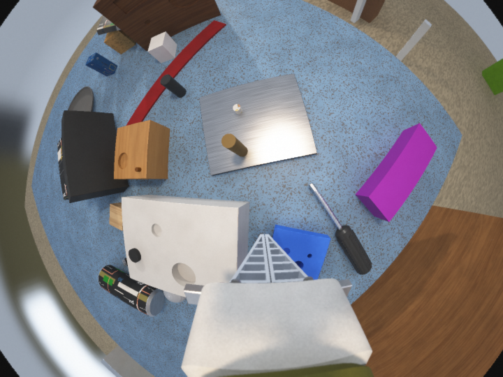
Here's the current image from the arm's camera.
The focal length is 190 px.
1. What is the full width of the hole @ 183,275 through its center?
~32 mm
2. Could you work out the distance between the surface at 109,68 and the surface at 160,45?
~170 mm
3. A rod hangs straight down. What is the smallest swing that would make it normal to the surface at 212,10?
~90°
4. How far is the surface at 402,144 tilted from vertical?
~0°
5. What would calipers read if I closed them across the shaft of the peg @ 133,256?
~18 mm
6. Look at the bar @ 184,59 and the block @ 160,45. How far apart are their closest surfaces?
~5 mm
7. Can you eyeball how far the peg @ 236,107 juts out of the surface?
~11 mm
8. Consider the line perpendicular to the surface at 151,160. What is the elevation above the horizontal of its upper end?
~0°
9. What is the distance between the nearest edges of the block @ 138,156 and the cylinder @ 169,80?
~50 mm
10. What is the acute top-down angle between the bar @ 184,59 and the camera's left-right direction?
~51°
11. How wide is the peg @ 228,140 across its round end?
~14 mm
